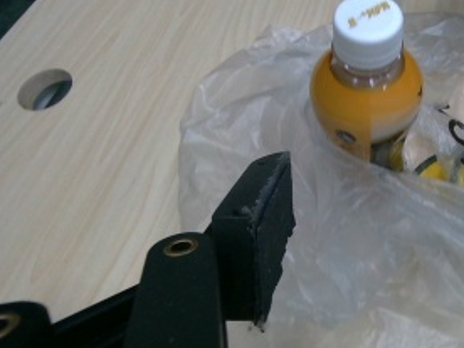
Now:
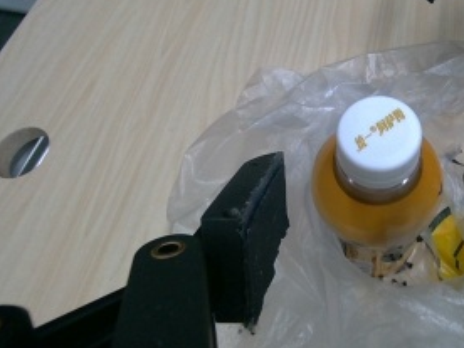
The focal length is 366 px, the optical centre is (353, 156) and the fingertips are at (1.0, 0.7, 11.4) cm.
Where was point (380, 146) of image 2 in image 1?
[368, 26]
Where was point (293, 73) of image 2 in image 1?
[300, 32]
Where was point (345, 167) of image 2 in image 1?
[339, 50]
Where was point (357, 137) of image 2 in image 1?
[350, 18]
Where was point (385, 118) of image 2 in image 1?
[374, 7]
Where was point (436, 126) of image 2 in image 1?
[427, 83]
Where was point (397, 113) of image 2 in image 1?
[384, 4]
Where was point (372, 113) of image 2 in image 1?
[363, 3]
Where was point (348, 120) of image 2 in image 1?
[344, 7]
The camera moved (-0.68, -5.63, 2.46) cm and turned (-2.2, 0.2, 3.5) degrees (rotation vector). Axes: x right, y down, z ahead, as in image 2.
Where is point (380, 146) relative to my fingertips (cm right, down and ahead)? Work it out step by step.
Same point in image 1: (368, 26)
Lens distortion: small
With the camera's turn undone = (368, 26) rotated by (2.2, -0.2, -3.5) degrees = (358, 9)
Disparity in y = 9 - 146 = -137 px
Pixels from centre = 9 - 156 = -147 px
Depth = (focal length × move down - pixels from centre × move ahead) / disparity = (366 × (-5.63) - (-147) × 2.46) / (-137) = (-2060.58 - (-361.62)) / (-137) = -1698.96 / (-137) = 12.4 cm
Right of the camera = (x - centre x) × depth / focal length = (380 - 353) × 12.4 / 366 = 0.9 cm
Down from the camera = (y - centre y) × depth / focal length = (146 - 156) × 12.4 / 366 = -0.3 cm
From the fingertips = (right, down, depth) - fingertips = (0.9, -0.3, 12.4) - (1.0, 0.7, 11.4) = (-0.1, -1.0, 1.0) cm
Between the fingers? maybe
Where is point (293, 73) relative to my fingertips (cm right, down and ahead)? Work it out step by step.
Same point in image 1: (300, 32)
Lens distortion: small
With the camera's turn undone = (300, 32) rotated by (2.2, -0.2, -3.5) degrees = (290, 20)
Disparity in y = 20 - 73 = -53 px
Pixels from centre = 20 - 156 = -136 px
Depth = (focal length × move down - pixels from centre × move ahead) / disparity = (366 × (-5.63) - (-136) × 2.46) / (-53) = (-2060.58 - (-334.56)) / (-53) = -1726.02 / (-53) = 32.6 cm
Right of the camera = (x - centre x) × depth / focal length = (293 - 353) × 32.6 / 366 = -5.3 cm
Down from the camera = (y - centre y) × depth / focal length = (73 - 156) × 32.6 / 366 = -7.4 cm
From the fingertips = (right, down, depth) - fingertips = (-5.3, -7.4, 32.6) - (1.0, 0.7, 11.4) = (-6.3, -8.1, 21.2) cm
Between the fingers? no
